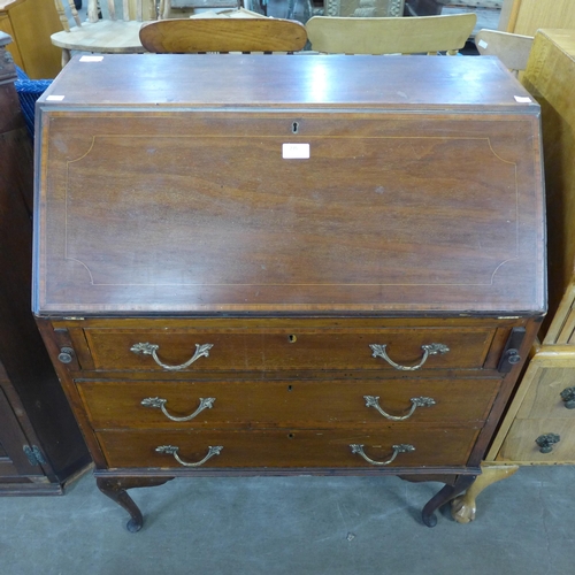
the mahogany bureau span across ... 76 centimeters
length of the bottom drawer seen at <290, 447> ... 65 centimeters
depth to the mahogany bureau ... 114 centimeters
the top drawer seen at <288, 349> / the drawer front seen at <284, 403> distance ... 13 centimeters
depth at the drawer front seen at <284, 403> ... 127 centimeters
the mahogany bureau seen at <289, 262> ↔ the bottom drawer seen at <290, 447> distance ... 39 centimeters
